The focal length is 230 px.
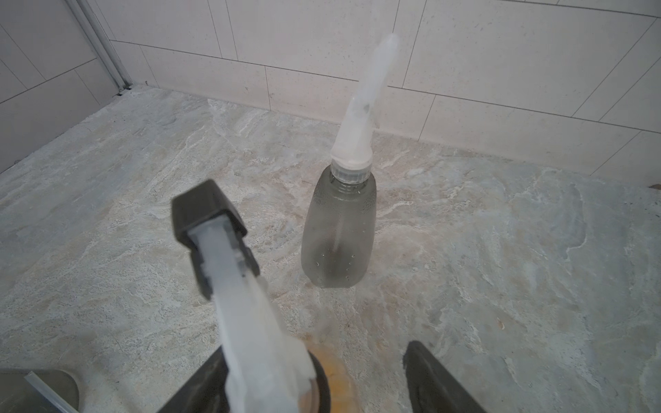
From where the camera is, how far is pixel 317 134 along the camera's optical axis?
452mm

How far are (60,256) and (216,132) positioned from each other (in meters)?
0.289

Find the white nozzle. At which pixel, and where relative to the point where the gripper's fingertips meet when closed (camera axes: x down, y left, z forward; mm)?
[362,135], offset (-101, -26, 54)

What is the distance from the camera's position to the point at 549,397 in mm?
224

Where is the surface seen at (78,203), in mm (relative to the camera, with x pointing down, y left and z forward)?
(-23, 369, 352)

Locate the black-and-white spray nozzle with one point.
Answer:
(232, 272)

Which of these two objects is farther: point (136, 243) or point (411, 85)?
point (411, 85)

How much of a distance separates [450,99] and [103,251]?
56.9 cm

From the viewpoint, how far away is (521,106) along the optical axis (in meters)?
0.374

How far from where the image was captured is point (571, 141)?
38.7cm

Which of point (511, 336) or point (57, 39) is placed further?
point (57, 39)

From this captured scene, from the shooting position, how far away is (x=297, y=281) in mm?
287

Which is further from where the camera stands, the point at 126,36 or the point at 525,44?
the point at 126,36

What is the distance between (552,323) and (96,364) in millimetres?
494

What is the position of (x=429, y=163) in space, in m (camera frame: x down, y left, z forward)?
(-0.092, -0.193, 0.409)

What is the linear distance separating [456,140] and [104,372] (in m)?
0.597

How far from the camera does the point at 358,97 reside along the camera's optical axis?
0.458 feet

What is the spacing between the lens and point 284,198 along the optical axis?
363mm

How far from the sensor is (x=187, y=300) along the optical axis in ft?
0.894
